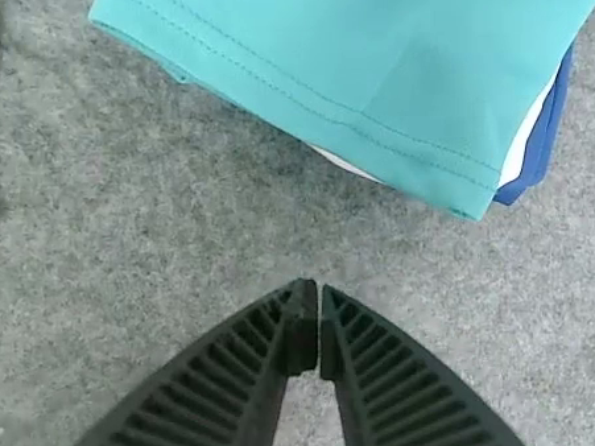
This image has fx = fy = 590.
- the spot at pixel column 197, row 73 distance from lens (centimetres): 19.1
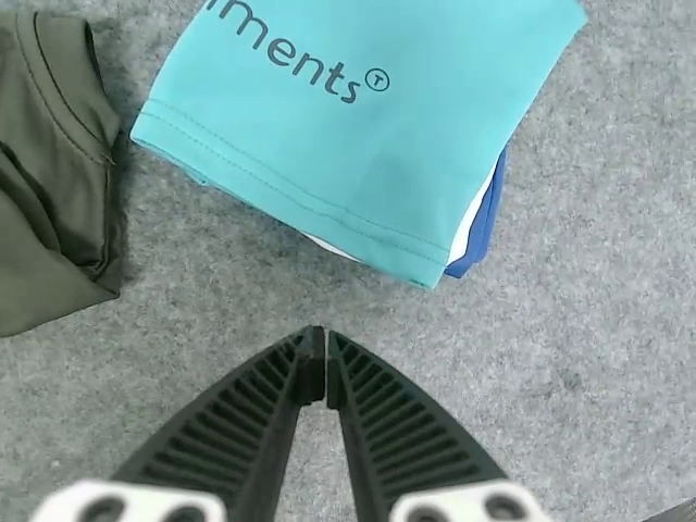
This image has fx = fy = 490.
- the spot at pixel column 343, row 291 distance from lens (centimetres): 26.7
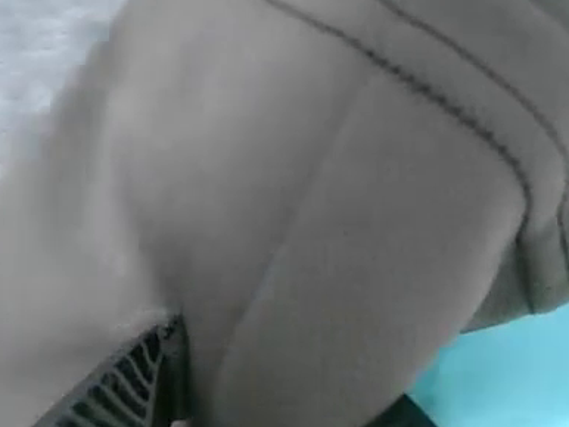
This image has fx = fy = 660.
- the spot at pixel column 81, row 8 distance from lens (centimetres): 23.3
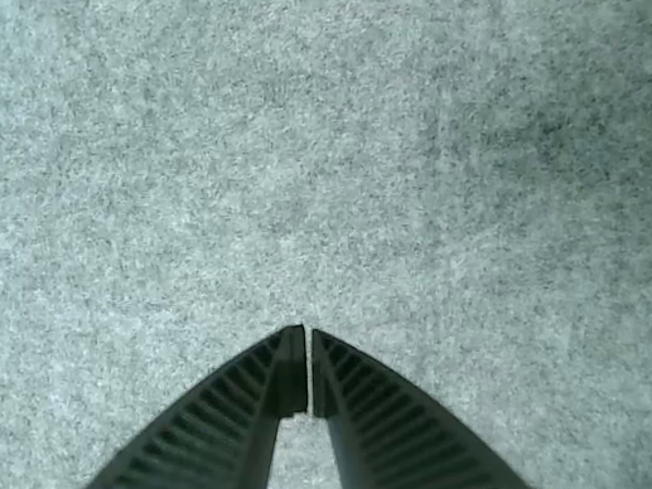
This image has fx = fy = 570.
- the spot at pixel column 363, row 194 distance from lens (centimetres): 22.7
